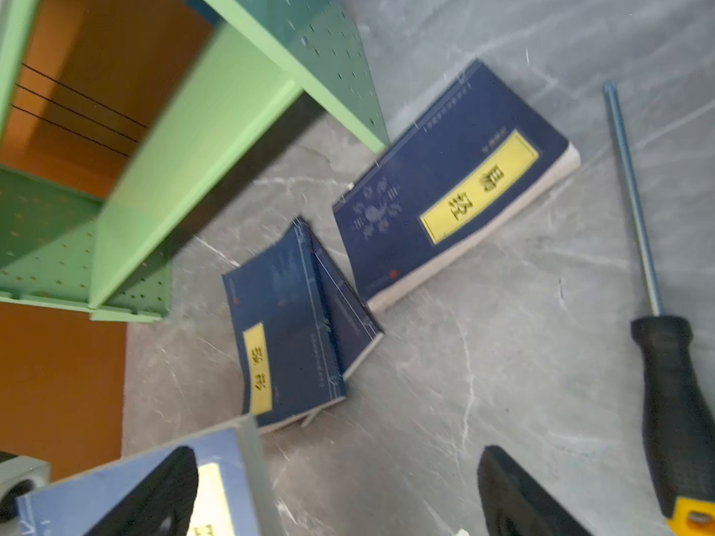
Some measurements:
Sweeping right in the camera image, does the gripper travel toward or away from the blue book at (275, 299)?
away from
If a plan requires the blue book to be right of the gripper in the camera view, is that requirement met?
no
